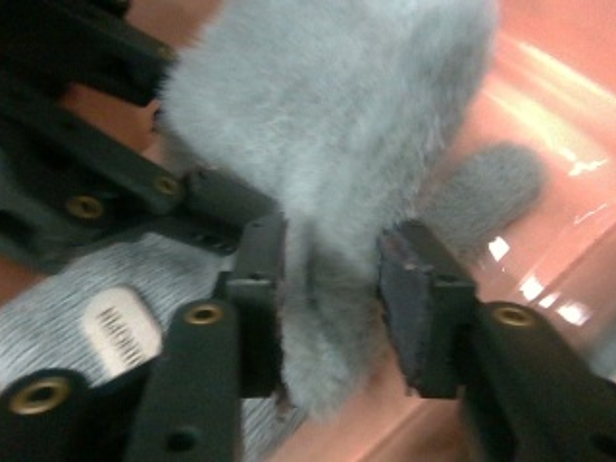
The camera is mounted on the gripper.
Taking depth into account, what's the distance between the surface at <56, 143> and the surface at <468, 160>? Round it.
14 cm

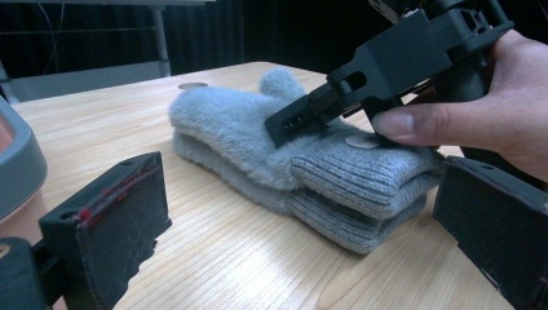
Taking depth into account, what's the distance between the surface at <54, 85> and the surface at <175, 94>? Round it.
134 cm

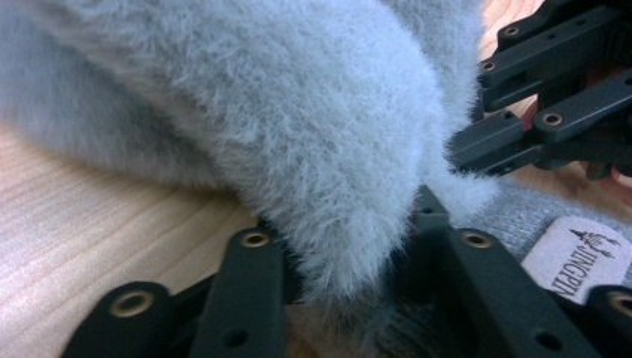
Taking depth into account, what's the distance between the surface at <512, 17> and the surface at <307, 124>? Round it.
28 cm

